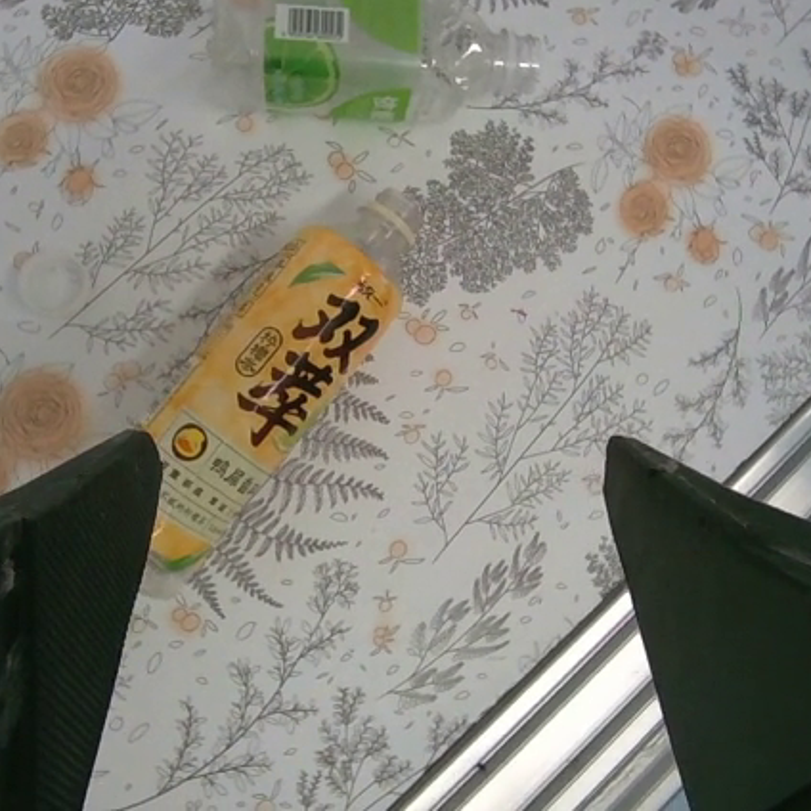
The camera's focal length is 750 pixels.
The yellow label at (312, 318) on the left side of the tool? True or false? True
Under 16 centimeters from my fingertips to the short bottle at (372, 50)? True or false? False
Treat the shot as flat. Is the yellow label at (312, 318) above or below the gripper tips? In the shot, the yellow label at (312, 318) is above the gripper tips.
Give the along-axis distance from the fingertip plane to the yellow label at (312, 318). Around 137 millimeters forward.
